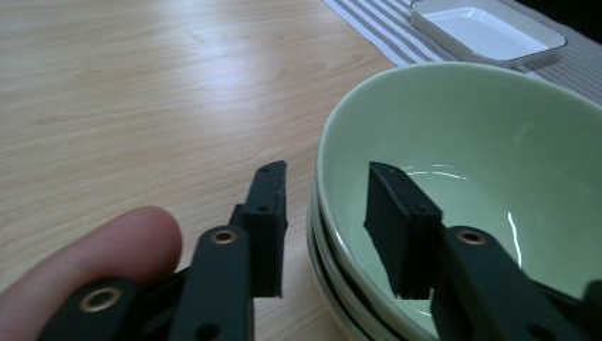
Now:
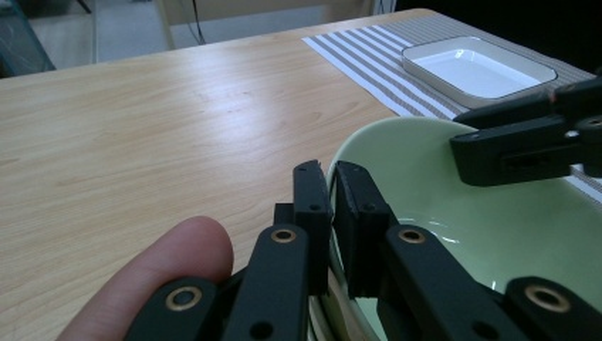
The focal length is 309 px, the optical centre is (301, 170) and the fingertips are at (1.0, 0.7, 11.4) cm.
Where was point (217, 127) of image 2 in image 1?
[214, 71]
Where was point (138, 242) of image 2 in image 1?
[132, 187]
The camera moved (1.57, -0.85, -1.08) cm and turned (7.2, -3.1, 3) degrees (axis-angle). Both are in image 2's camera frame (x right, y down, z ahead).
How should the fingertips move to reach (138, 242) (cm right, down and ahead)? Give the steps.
Same point in image 1: (132, 187)
Lens distortion: small
Corrected for the turn = (132, 187) rotated by (-7.2, 3.1, -3) degrees = (153, 234)
Parallax in x = 153 - 138 = 15 px
Pixels from centre = 153 - 301 = -148 px
Depth = (focal length * move right - pixels from centre * move ahead) / parallax = (309 * 1.57 - (-148) * (-1.08)) / 15 = (485.13 - 159.84) / 15 = 325.29 / 15 = 21.7 cm
Right of the camera = (x - centre x) * depth / focal length = (138 - 301) * 21.7 / 309 = -11.4 cm
Down from the camera = (y - centre y) * depth / focal length = (242 - 170) * 21.7 / 309 = 5.1 cm
From the fingertips = (right, down, depth) - fingertips = (-11.4, 5.1, 21.7) - (1.0, 0.7, 11.4) = (-12.4, 4.4, 10.3) cm
Between the fingers? no
